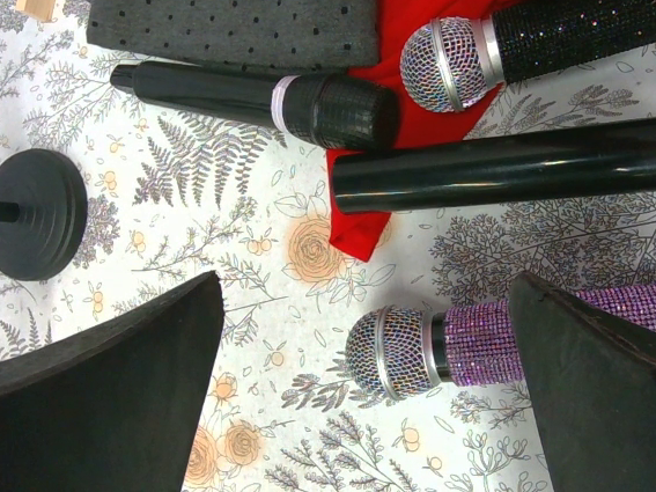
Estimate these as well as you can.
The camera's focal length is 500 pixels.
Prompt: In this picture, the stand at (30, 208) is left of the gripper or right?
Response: left

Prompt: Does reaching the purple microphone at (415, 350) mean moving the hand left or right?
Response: right

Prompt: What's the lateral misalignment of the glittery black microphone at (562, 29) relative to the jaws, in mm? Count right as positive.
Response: 95

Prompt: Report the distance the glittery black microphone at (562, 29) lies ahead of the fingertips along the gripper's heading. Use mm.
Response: 144

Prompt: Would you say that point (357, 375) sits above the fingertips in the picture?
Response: no

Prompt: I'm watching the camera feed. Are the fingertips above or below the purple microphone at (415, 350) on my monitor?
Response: above

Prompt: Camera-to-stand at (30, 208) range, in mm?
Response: 405

